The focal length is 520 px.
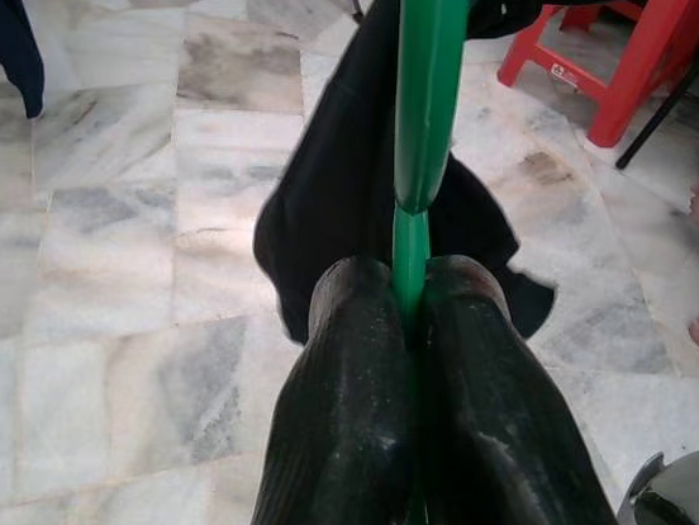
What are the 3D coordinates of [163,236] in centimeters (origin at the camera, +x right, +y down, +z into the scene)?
(-37.2, -5.3, 104.1)

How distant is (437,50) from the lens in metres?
0.06

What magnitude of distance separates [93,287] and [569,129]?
3.682 ft

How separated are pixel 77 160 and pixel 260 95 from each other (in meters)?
0.44

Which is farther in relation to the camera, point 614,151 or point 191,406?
point 614,151

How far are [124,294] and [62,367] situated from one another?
6.27 inches

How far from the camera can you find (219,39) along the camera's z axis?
4.405 feet

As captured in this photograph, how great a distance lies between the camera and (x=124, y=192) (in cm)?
109.8

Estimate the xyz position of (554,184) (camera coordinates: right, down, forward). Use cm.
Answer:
(47.1, -17.9, 114.8)

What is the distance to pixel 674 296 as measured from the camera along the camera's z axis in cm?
101.4

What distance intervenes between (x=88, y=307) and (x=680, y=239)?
1224mm

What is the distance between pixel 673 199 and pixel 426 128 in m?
1.30

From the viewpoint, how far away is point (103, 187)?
110.4 cm

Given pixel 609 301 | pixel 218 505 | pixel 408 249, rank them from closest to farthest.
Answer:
pixel 408 249 → pixel 218 505 → pixel 609 301

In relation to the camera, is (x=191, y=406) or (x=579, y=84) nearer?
(x=191, y=406)

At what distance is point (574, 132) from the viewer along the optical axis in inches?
48.30

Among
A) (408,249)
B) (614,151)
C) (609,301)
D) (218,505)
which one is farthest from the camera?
(614,151)

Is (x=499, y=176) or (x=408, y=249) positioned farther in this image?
(x=499, y=176)

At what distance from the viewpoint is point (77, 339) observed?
938 mm

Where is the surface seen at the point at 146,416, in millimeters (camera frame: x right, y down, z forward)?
(-339, 257, 874)

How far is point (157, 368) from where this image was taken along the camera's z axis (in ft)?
3.00

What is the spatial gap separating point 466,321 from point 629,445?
96.7cm

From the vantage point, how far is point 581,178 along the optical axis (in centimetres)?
116.0
